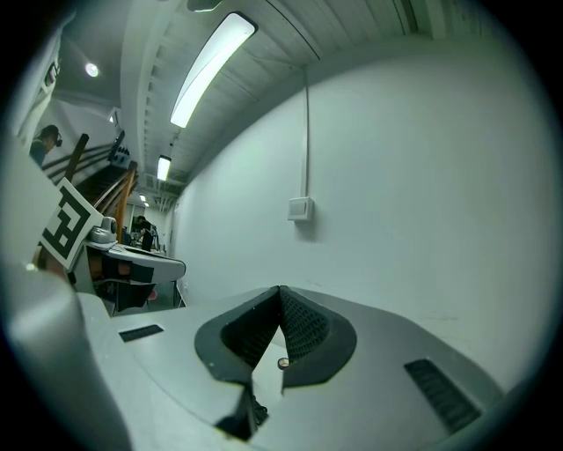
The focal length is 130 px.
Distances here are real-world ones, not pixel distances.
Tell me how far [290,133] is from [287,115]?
0.18 m

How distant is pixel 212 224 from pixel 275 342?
1.02 meters

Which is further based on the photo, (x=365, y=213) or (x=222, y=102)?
(x=222, y=102)

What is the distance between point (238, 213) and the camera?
0.84m

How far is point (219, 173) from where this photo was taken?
1241 mm

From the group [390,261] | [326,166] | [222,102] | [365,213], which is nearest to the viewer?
[390,261]

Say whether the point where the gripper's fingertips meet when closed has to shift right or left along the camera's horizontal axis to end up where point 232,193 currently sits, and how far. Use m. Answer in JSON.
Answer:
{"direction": "left", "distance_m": 0.354}

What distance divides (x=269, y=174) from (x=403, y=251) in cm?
66.5

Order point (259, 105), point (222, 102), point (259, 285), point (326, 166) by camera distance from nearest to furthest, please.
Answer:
1. point (326, 166)
2. point (259, 285)
3. point (259, 105)
4. point (222, 102)

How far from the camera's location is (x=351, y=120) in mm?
416

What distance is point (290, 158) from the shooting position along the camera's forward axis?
609mm

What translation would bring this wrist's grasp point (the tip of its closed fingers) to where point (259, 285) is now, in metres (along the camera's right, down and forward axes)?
(-0.102, 0.270, 0.513)

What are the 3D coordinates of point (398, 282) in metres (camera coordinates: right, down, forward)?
(0.327, 0.169, 0.276)

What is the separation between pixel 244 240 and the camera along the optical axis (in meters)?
0.76

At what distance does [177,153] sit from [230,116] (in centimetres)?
159.9

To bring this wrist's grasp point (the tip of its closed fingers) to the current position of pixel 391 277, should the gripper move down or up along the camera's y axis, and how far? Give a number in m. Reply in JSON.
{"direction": "down", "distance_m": 0.104}

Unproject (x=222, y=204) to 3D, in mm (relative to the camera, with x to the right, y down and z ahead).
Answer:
(-488, -137, 1046)

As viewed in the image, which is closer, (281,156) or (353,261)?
(353,261)

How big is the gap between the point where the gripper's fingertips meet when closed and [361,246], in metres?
0.36

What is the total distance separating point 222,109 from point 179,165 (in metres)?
2.06

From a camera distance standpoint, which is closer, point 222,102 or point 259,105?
point 259,105

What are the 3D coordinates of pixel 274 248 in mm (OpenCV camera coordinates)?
(-27, 124, 589)

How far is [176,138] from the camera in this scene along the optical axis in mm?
1714

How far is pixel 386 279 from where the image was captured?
0.984 feet

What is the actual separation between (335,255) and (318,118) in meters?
0.61

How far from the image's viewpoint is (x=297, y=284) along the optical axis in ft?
1.59

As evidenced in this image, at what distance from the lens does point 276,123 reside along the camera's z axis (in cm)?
75.1
